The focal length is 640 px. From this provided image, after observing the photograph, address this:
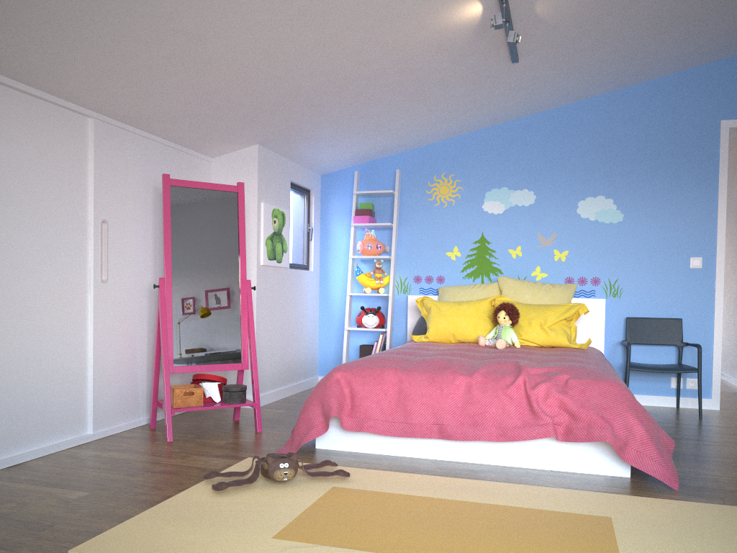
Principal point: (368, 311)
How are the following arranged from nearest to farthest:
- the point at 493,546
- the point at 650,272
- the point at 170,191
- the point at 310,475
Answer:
the point at 493,546 < the point at 310,475 < the point at 170,191 < the point at 650,272

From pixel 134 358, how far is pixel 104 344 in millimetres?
277

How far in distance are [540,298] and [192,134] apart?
2692 mm

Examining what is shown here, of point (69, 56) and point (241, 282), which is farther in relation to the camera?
point (241, 282)

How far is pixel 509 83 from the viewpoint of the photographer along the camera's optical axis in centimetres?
426

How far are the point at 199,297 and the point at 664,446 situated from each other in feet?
8.42

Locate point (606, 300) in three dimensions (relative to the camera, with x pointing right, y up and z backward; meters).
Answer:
(1.84, 0.08, -4.93)

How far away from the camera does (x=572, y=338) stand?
4.45 m

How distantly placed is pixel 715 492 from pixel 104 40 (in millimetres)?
3238

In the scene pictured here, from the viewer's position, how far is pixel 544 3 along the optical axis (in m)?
3.20

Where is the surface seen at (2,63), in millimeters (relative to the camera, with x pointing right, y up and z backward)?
(-1569, 1062, -2731)

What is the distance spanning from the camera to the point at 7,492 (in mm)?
2562

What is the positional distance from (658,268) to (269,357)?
2996 mm

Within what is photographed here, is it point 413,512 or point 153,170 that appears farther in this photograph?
point 153,170

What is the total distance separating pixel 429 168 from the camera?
5.31 metres

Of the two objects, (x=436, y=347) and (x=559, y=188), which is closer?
(x=436, y=347)

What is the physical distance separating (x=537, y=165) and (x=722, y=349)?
214 inches

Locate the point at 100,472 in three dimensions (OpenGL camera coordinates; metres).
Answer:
(-1.20, -0.72, -2.85)

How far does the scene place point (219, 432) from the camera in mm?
3699

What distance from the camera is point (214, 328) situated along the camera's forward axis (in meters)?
3.75

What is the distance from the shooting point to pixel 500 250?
5157mm

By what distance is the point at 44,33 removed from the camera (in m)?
2.57

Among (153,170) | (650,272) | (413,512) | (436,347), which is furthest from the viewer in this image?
(650,272)
